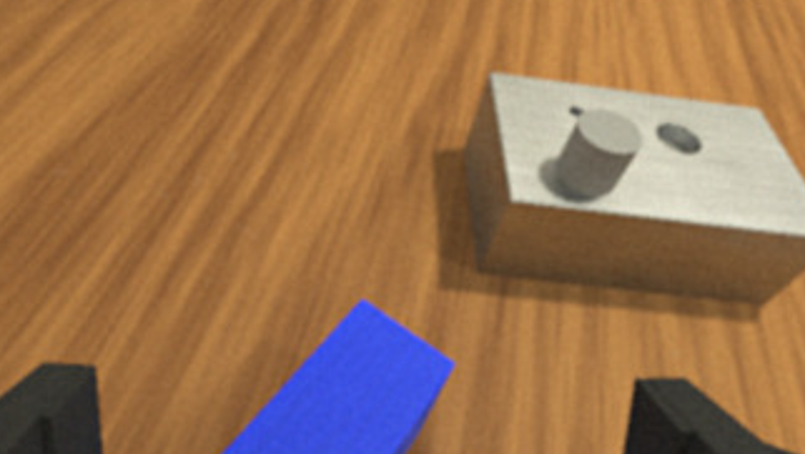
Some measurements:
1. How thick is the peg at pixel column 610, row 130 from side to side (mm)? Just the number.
18
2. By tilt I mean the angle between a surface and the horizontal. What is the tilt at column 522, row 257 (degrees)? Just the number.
90
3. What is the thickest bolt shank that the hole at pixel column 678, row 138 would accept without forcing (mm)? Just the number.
15
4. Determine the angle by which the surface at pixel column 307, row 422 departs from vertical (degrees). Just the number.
90
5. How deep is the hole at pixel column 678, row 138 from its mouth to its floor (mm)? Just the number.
6
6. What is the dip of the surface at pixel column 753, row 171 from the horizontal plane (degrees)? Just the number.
0
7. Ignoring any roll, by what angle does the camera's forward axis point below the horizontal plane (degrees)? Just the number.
49
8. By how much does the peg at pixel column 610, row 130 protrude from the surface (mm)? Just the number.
17
